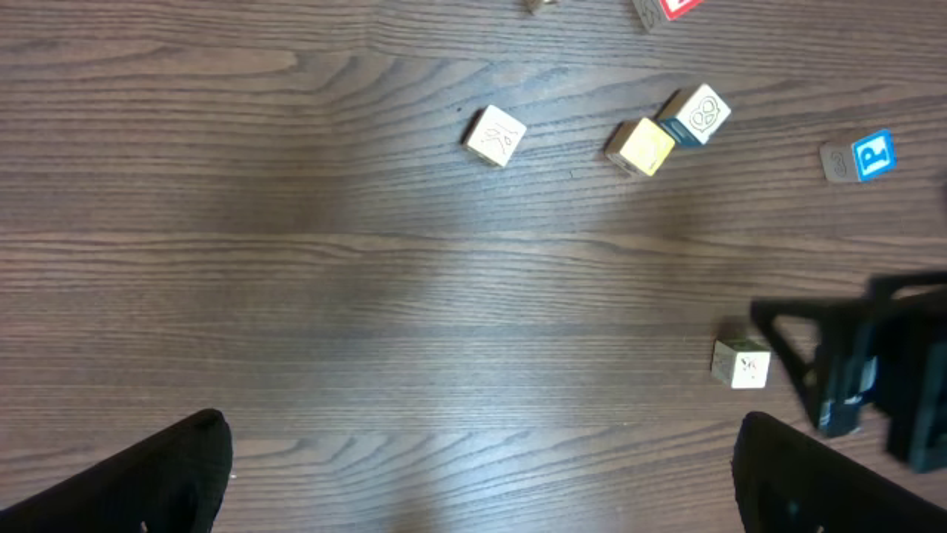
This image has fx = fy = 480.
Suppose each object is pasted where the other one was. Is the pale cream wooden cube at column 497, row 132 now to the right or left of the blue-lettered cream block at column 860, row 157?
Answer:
right
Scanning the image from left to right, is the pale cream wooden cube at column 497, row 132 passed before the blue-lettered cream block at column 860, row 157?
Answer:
yes
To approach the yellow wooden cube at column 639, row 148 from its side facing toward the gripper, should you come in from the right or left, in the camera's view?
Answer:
left
